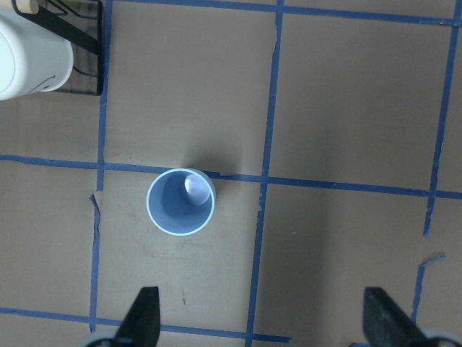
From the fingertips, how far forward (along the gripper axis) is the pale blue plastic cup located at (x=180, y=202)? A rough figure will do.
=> 32cm
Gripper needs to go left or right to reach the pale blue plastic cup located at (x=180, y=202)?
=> left
